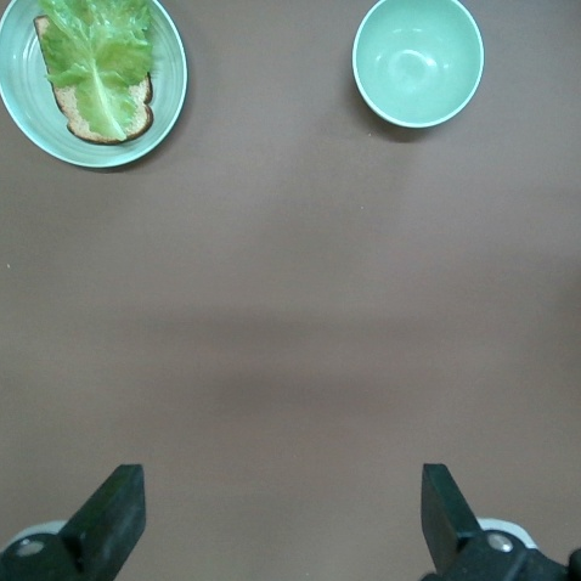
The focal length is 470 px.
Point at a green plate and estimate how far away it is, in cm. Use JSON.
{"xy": [20, 66], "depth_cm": 50.1}
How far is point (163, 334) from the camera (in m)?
0.56
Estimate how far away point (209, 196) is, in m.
0.54
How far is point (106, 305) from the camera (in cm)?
55.7
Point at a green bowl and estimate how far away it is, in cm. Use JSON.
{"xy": [416, 48], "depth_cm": 50.7}
